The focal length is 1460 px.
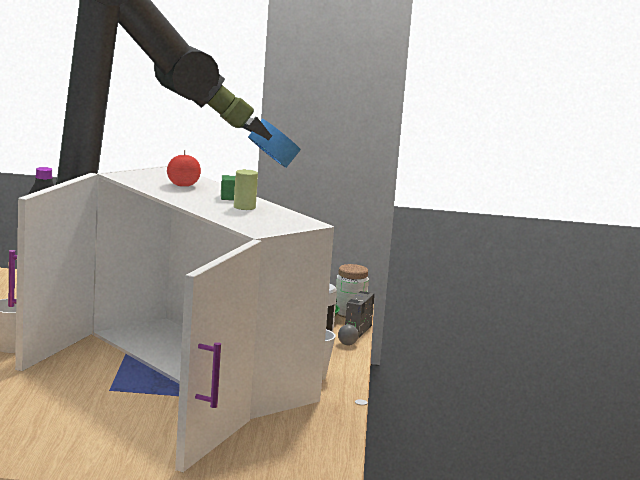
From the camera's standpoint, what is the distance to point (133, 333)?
8.951 ft

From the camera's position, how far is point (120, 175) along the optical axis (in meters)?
2.64

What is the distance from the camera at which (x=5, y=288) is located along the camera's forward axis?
2946 millimetres

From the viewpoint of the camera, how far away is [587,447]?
4.53 m

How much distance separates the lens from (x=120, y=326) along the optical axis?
2756 millimetres

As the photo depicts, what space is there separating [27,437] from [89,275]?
18.81 inches

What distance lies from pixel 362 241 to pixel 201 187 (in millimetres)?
2392

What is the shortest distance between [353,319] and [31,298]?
2.099 ft

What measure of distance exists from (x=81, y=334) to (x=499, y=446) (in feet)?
6.91

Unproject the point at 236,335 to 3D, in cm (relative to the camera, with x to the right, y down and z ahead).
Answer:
(-13.0, 14.9, 227.2)

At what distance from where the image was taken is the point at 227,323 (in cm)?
223.2

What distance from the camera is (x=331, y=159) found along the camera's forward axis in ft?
16.04

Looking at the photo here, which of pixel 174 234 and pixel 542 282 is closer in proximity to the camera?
pixel 174 234

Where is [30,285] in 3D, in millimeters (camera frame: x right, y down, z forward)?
(-496, 78, 2493)

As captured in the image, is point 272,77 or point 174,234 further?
point 272,77

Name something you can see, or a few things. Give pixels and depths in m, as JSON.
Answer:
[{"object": "ball", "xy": [348, 334], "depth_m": 2.750}, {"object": "box", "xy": [360, 311], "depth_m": 2.797}]

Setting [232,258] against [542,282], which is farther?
[542,282]

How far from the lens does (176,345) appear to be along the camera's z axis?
2684mm
